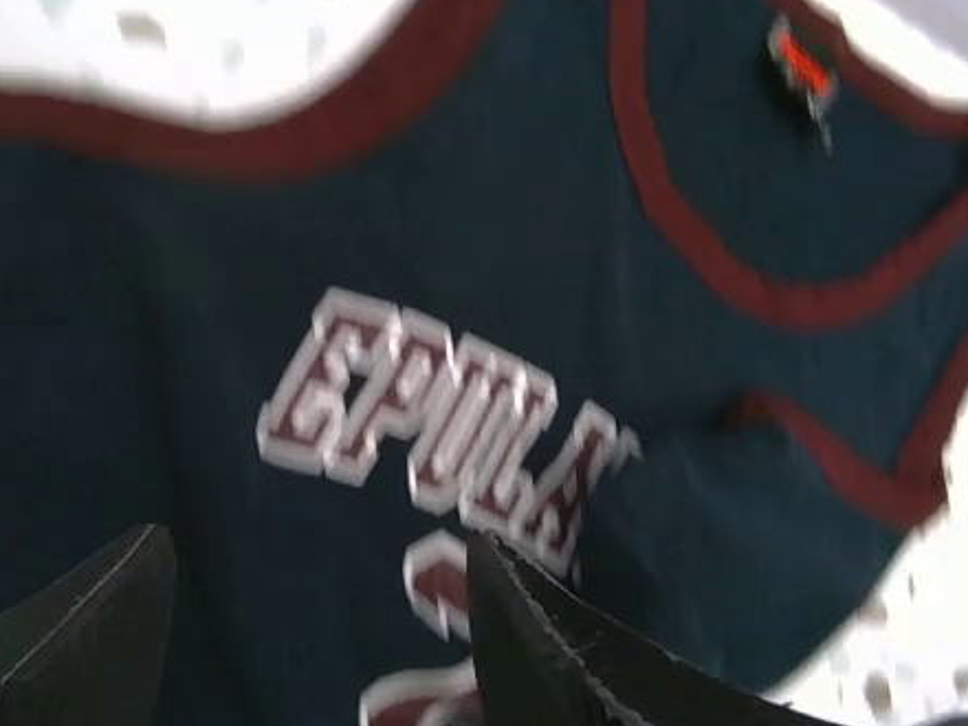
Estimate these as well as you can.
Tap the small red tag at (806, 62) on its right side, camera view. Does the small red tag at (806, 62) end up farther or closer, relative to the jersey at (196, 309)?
closer

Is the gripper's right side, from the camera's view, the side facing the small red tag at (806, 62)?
yes

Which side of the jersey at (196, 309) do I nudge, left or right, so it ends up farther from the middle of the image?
right

